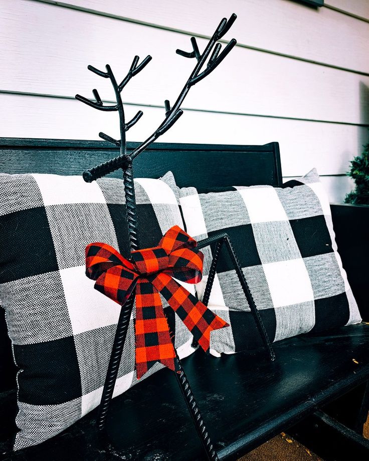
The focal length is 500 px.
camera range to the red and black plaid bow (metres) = 0.91
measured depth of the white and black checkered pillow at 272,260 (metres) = 1.40
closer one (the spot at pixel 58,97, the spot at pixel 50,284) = spot at pixel 50,284
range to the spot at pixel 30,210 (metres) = 1.07
